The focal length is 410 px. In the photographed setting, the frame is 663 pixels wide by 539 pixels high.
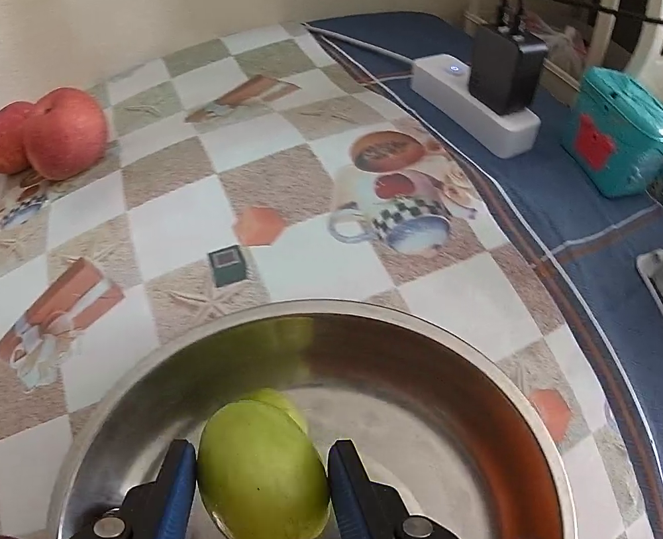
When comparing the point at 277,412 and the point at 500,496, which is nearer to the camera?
the point at 277,412

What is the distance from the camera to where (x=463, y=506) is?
0.16 m

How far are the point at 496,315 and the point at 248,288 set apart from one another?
0.14 m

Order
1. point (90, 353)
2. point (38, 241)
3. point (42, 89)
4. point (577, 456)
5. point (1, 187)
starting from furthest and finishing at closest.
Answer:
point (42, 89), point (1, 187), point (38, 241), point (90, 353), point (577, 456)

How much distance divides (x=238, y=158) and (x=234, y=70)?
0.15 meters

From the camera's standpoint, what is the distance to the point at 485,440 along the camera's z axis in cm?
16.3

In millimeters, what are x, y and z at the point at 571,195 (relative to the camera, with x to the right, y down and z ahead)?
(183, -64, 268)

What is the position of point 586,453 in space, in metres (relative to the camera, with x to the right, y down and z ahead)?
(0.140, 0.085, 0.168)

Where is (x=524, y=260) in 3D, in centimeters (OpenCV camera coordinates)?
(11.8, -1.0, 23.0)

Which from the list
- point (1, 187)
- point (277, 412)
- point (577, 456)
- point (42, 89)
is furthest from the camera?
point (42, 89)

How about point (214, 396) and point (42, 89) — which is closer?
point (214, 396)

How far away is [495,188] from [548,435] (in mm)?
163

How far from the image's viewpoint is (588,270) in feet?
0.73

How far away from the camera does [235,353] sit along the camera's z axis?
0.18 metres

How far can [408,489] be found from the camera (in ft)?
0.53

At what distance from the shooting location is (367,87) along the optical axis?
0.34m

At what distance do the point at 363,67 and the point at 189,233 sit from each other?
0.24 metres

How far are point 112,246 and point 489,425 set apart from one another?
9.31 inches

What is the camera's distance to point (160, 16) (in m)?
0.35

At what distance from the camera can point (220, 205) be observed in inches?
9.74

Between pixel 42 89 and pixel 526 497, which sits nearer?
pixel 526 497

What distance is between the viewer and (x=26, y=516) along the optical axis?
0.466ft

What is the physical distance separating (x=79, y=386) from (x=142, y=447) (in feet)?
0.20
